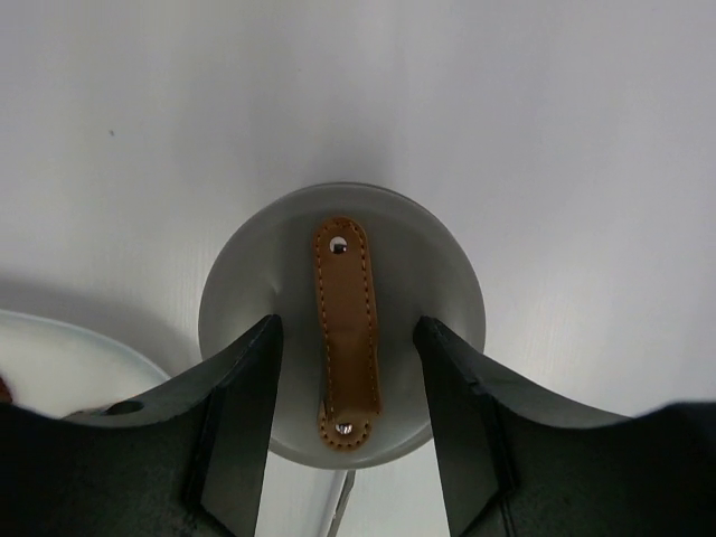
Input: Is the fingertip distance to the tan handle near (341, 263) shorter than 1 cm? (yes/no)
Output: No.
